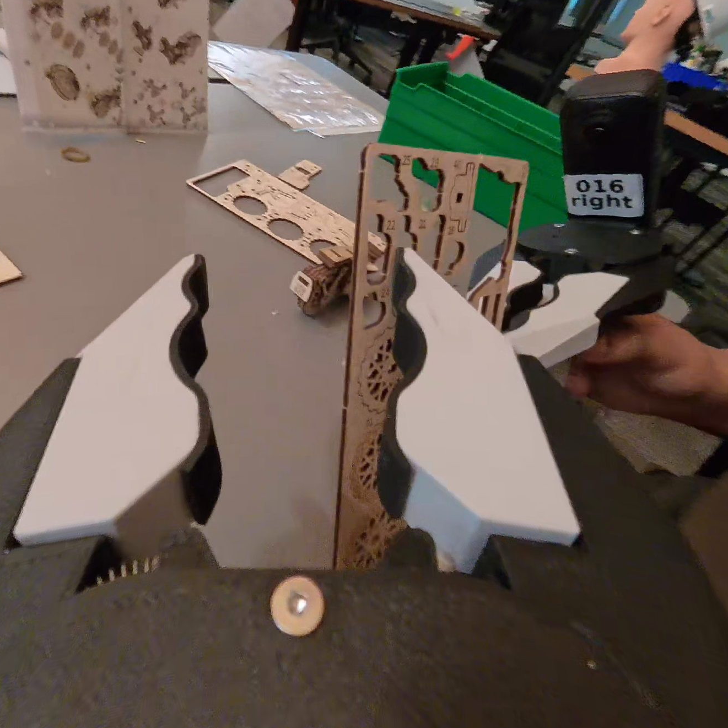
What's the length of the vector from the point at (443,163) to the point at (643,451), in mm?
1745 mm
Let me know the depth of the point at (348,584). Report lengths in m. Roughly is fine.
0.06 m
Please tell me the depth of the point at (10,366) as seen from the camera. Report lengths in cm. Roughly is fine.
20 cm
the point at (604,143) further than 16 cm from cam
yes
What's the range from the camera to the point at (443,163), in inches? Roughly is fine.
6 in
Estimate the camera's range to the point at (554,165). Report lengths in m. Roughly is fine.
0.49 m
